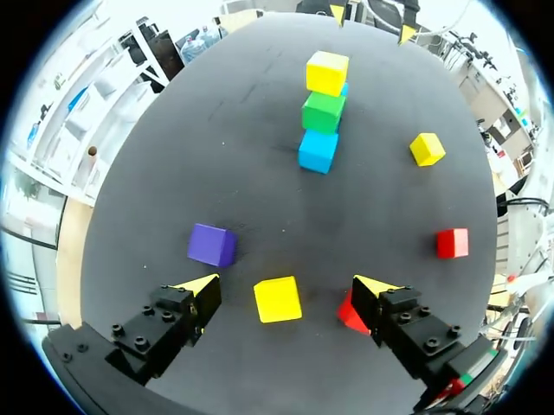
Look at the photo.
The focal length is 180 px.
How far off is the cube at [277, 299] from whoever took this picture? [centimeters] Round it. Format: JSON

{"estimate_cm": 12}

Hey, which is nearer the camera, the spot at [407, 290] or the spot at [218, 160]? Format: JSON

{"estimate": "spot at [407, 290]"}

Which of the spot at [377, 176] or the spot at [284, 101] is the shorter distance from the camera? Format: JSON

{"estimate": "spot at [377, 176]"}

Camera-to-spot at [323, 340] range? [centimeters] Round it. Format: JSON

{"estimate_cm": 13}

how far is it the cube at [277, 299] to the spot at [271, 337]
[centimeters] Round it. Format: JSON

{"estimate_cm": 6}

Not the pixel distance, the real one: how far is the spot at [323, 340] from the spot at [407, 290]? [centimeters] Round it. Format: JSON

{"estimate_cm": 11}

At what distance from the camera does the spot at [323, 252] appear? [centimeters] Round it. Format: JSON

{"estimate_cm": 16}

